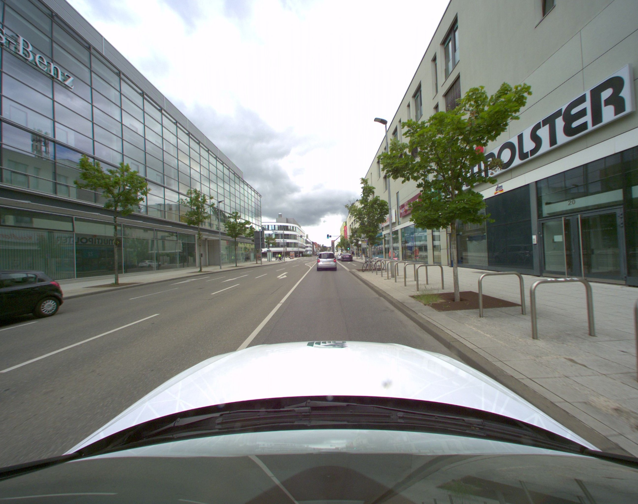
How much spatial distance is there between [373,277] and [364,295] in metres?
4.43

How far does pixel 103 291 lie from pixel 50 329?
7.86 m

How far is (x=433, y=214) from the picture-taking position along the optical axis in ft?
21.0

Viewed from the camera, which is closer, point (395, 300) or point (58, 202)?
point (395, 300)

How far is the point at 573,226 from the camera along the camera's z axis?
9816 mm

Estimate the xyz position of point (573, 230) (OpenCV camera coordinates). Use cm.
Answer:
(1026, -82, 981)

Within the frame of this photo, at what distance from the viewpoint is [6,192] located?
12.4 meters

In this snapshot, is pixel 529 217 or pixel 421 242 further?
pixel 421 242

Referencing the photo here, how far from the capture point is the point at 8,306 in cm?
619

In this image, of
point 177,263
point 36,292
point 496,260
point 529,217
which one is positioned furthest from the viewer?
point 177,263

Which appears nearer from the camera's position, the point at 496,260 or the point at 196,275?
the point at 496,260

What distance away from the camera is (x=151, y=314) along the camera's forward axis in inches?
258

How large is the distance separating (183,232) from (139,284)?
14099mm

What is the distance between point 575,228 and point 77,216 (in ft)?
84.1

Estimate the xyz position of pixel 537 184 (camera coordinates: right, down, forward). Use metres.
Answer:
(8.35, -2.55, 9.30)

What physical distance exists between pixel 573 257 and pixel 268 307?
12.3 m

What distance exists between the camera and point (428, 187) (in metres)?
6.51

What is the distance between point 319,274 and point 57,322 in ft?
40.2

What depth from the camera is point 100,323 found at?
5890 mm

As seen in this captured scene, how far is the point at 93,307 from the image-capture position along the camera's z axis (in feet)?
27.8

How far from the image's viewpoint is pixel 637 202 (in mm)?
7577

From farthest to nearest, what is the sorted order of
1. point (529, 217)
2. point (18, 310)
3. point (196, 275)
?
point (196, 275) > point (529, 217) > point (18, 310)

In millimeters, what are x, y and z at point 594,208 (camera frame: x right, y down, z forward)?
(8352, -1268, 7358)
